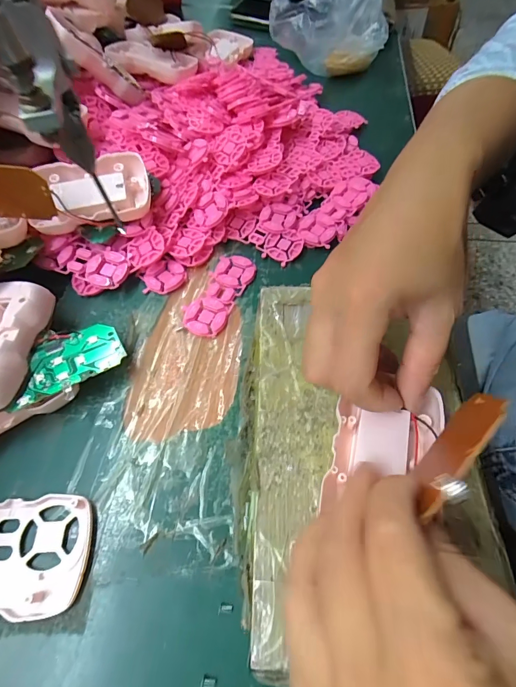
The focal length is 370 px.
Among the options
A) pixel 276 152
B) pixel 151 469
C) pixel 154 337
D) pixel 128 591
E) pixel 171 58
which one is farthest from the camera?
pixel 171 58

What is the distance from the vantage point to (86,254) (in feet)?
0.95

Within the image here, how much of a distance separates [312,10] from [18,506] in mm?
519

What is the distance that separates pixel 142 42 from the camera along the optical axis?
391 millimetres

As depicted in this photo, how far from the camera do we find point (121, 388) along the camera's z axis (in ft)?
0.83

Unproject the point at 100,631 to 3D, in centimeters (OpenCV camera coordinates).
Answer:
(-7.4, 13.8, 19.2)

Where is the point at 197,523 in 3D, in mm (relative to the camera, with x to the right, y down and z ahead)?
(-32, 98, 212)

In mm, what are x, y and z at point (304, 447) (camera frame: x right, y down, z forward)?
(26, 56, 206)

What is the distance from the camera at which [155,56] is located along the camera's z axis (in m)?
0.38

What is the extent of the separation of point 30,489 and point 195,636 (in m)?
0.12

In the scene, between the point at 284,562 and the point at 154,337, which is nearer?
the point at 284,562

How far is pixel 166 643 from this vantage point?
0.618 feet

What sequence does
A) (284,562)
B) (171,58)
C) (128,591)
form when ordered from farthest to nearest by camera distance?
(171,58), (128,591), (284,562)

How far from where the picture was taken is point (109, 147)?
1.056 feet

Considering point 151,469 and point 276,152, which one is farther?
point 276,152

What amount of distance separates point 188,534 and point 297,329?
0.434ft

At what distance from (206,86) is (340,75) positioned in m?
0.19

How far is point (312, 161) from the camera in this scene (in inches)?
12.88

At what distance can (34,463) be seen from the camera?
0.772ft

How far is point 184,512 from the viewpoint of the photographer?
8.48 inches

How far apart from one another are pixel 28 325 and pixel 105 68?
0.789 feet

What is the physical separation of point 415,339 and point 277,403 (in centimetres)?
8.6
